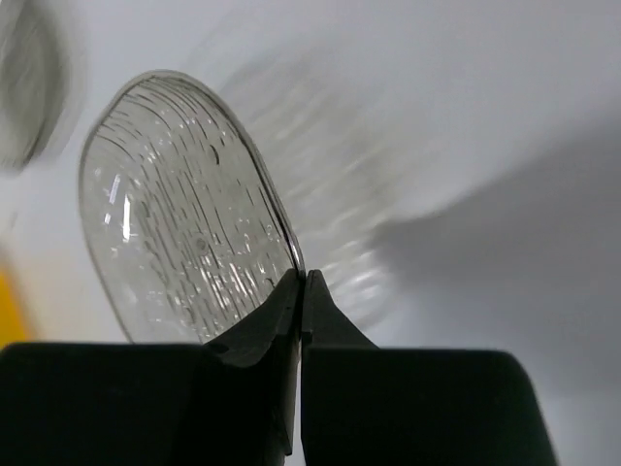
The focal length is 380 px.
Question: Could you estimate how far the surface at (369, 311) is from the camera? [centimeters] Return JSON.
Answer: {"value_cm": 17.1}

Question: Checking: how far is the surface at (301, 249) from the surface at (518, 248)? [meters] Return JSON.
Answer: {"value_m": 0.094}

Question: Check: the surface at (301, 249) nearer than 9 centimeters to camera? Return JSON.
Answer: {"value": false}

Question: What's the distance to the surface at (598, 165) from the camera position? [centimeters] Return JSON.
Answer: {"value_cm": 12.0}

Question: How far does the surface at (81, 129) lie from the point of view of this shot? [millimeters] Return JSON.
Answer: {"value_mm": 267}

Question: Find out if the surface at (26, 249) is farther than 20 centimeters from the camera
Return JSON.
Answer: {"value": true}

